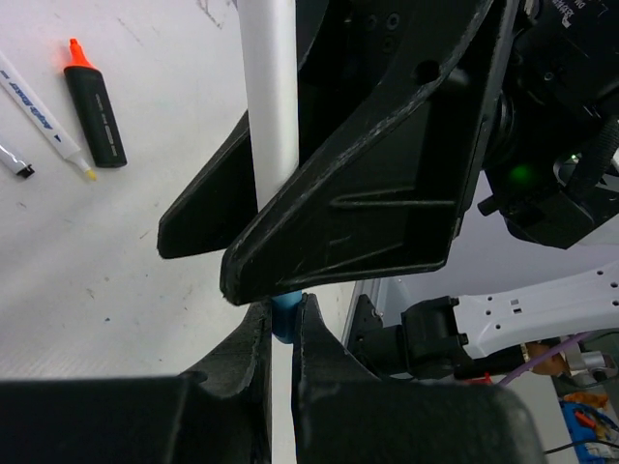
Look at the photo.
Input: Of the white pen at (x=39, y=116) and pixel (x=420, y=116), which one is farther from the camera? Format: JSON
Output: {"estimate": "white pen at (x=39, y=116)"}
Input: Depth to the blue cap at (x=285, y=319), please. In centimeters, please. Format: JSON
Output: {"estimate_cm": 11.0}
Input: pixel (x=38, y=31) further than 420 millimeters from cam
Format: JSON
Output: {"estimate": false}
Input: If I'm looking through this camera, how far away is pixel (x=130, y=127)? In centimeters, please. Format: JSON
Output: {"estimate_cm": 31.2}
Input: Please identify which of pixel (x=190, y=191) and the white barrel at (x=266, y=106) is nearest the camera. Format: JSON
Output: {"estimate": "white barrel at (x=266, y=106)"}
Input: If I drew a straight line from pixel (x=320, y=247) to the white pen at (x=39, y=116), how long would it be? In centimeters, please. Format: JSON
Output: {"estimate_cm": 23.8}
